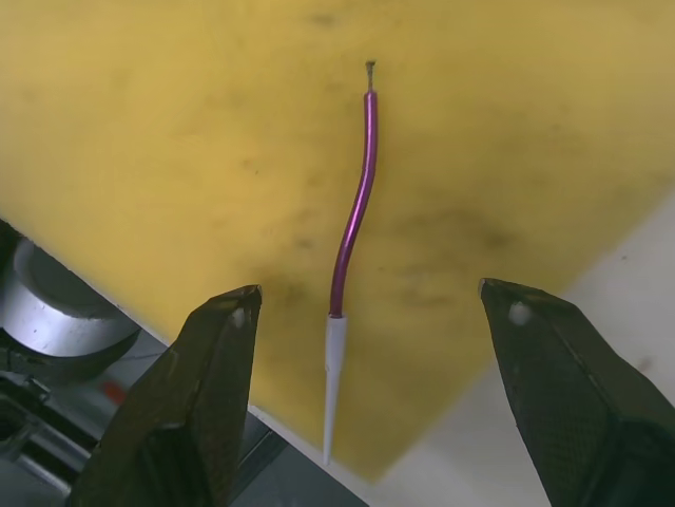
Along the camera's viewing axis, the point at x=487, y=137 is 10 cm out.
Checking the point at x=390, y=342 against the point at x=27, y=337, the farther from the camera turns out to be the point at x=27, y=337.
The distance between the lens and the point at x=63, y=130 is 10 cm.
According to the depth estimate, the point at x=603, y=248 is 10 cm from the camera.
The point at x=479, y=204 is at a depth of 10 cm.
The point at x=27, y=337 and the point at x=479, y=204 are 30 cm apart.
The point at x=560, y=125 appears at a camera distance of 10 cm.
